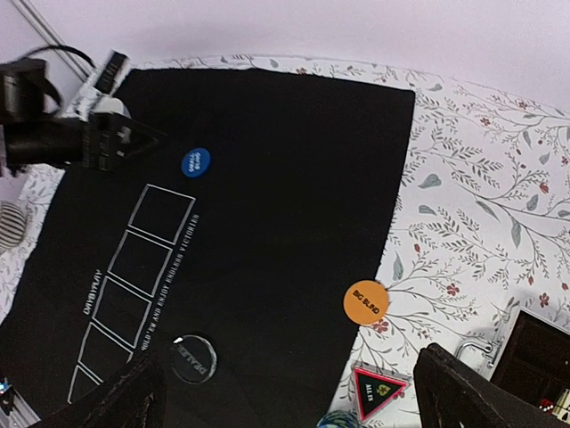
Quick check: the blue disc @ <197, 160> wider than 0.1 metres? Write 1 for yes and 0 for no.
0
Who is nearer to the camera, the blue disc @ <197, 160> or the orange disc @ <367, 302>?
The orange disc.
